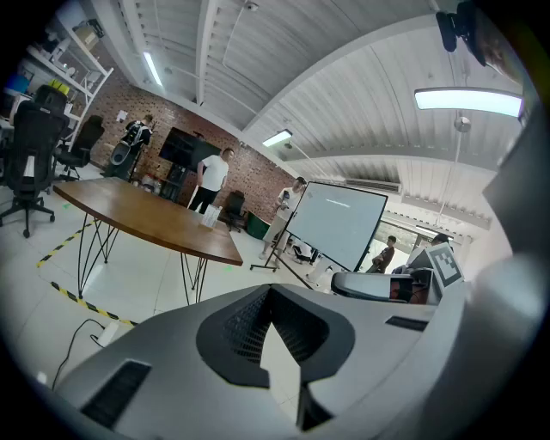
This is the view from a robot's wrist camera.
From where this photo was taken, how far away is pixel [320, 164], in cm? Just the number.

358.2

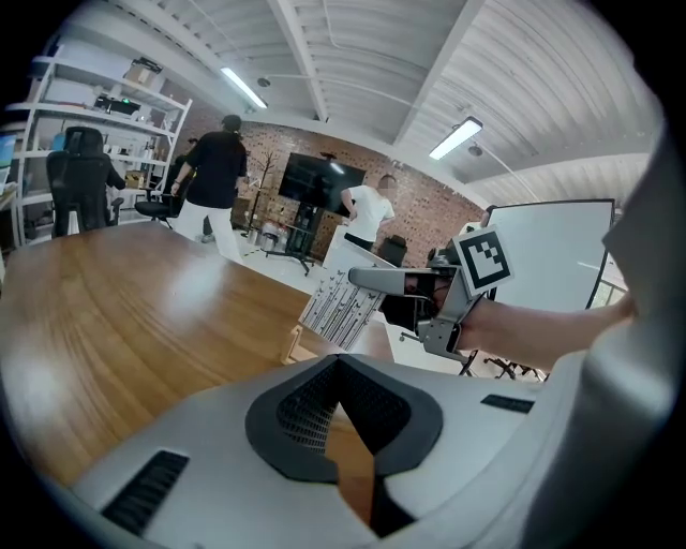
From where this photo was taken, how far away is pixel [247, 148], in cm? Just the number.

261.7

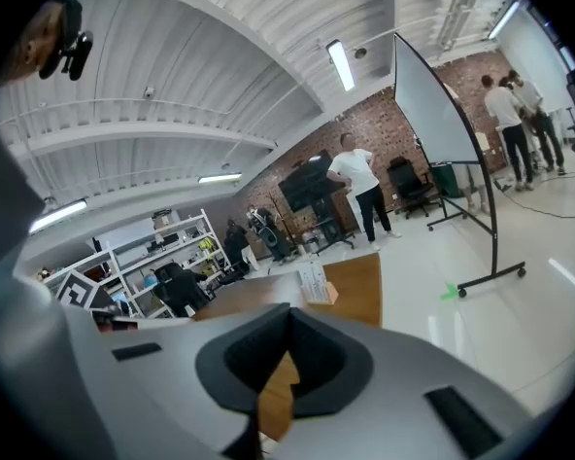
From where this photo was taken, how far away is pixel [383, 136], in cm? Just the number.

223.6

